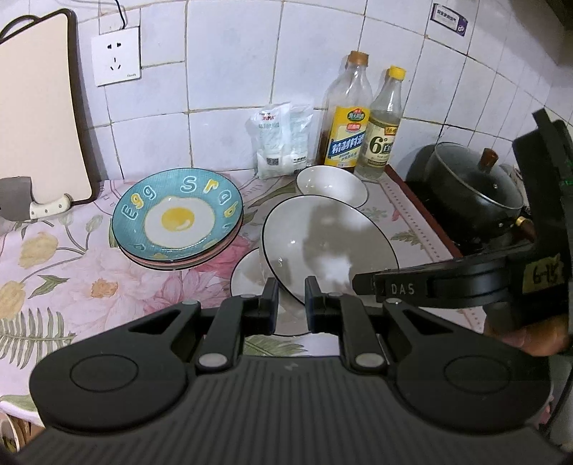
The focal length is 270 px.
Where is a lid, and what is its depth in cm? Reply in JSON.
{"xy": [472, 186], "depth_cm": 41.9}
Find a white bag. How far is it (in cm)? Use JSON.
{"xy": [281, 140], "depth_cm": 46.8}
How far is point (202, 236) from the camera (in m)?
0.364
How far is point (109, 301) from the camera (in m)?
0.286
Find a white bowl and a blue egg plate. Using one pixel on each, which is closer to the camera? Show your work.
White bowl: at (331, 186), depth ≈ 47.2 cm
Blue egg plate: at (177, 214), depth ≈ 38.6 cm
Comparison: 38.6 < 47.2
Answer: blue egg plate
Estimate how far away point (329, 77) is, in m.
0.443
